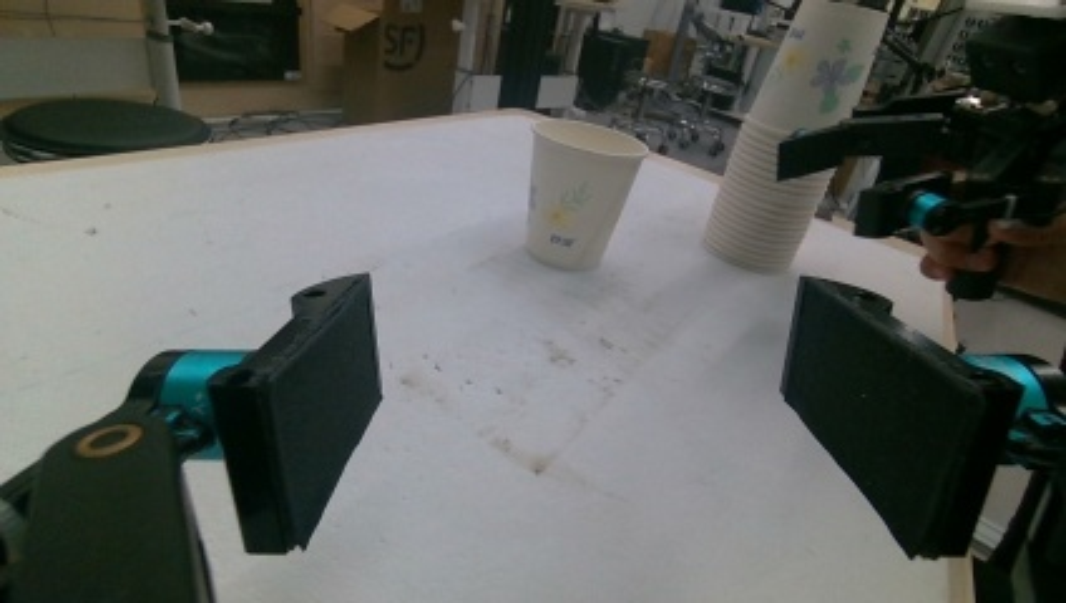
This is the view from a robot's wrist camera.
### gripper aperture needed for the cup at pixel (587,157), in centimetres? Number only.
5.9

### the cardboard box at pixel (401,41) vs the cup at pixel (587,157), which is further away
cardboard box

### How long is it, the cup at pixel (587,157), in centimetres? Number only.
9.9

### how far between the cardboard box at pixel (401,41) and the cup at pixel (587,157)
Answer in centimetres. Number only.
251.4

